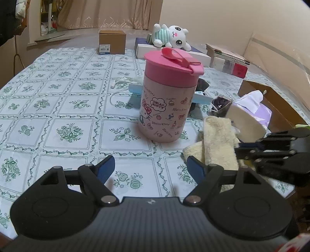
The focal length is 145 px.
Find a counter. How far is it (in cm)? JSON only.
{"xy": [77, 120], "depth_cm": 25.4}
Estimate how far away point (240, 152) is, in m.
0.185
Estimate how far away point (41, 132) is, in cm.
21.3
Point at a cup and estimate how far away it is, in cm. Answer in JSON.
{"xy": [166, 97], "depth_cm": 19.9}
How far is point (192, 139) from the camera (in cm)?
26.8
